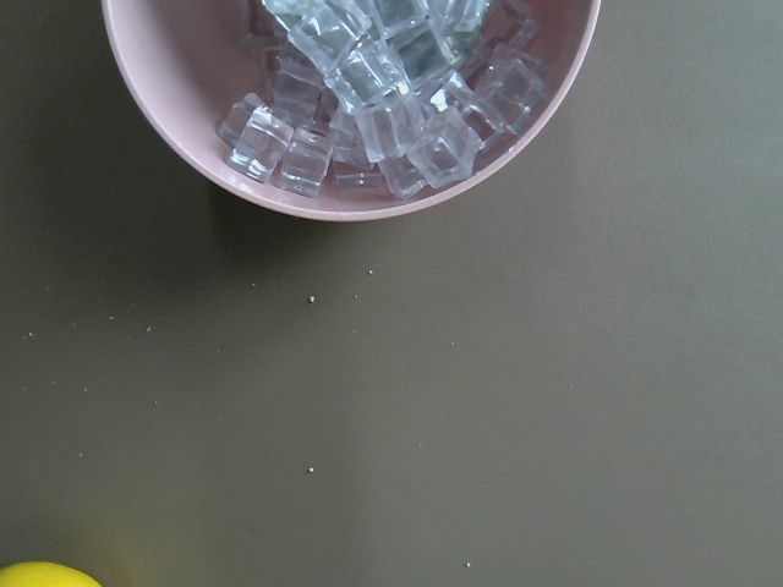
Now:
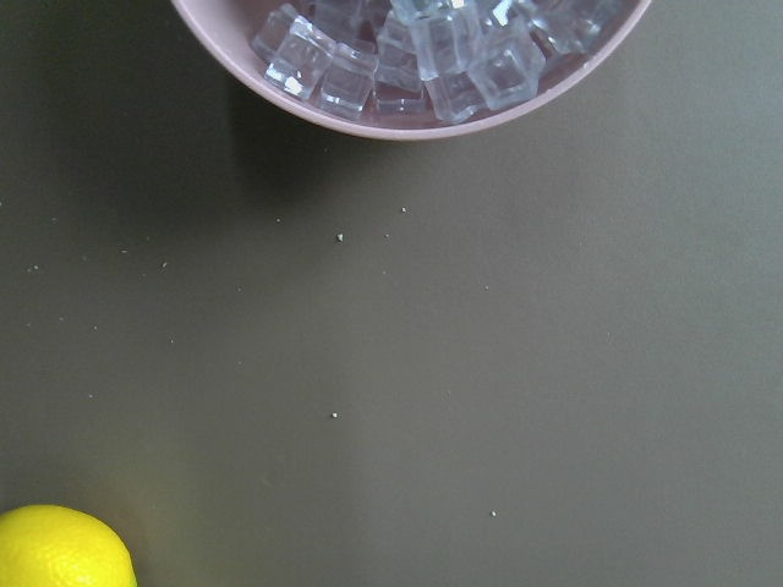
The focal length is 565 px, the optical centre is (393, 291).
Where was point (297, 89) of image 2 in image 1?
[260, 171]
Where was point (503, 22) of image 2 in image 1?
[442, 108]
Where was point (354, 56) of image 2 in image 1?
[311, 140]
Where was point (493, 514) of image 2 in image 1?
[468, 564]
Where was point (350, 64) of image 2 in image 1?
[305, 149]
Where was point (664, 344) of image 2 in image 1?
[627, 394]
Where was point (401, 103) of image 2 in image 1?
[361, 176]
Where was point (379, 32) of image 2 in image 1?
[333, 118]
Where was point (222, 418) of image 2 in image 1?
[204, 475]
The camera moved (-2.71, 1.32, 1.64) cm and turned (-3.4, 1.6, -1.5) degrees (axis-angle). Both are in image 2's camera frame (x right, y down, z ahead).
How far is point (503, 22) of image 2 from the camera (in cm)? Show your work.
Match in image 1: (442, 108)
Lens distortion: small
Without the rotation = (442, 108) rotated by (3.4, -1.6, 1.5) degrees = (432, 72)
Disparity in x = 432 - 503 = -71 px
Pixels from centre = 432 - 393 = 39 px
Depth = (focal length × move right - pixels from centre × move ahead) / disparity = (565 × (-2.71) - 39 × 1.64) / (-71) = (-1531.15 - 63.96) / (-71) = -1595.11 / (-71) = 22.5 cm
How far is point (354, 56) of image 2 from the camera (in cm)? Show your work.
Match in image 1: (311, 140)
Lens distortion: small
Without the rotation = (311, 140) rotated by (3.4, -1.6, 1.5) degrees = (298, 100)
Disparity in x = 298 - 354 = -56 px
Pixels from centre = 298 - 393 = -95 px
Depth = (focal length × move right - pixels from centre × move ahead) / disparity = (565 × (-2.71) - (-95) × 1.64) / (-56) = (-1531.15 - (-155.8)) / (-56) = -1375.35 / (-56) = 24.6 cm
